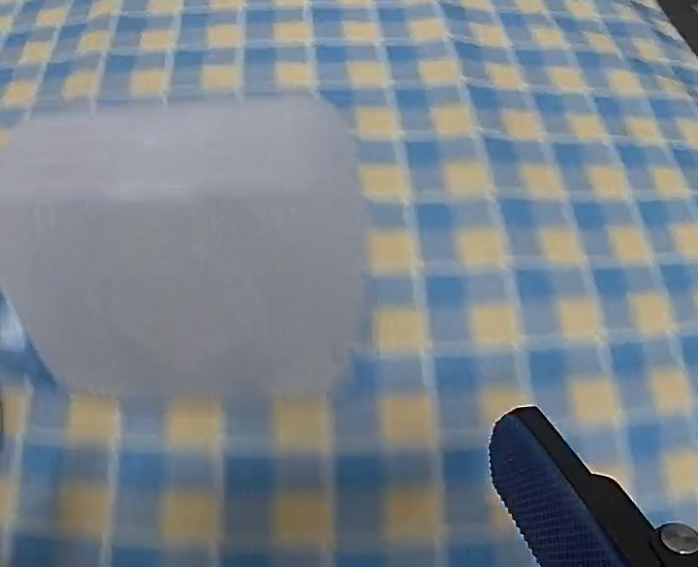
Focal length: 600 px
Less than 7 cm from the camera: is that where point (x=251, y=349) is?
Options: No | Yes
No
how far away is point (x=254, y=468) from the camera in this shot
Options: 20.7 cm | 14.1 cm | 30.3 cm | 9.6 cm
14.1 cm
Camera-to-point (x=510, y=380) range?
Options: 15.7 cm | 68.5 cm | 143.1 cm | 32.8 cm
15.7 cm
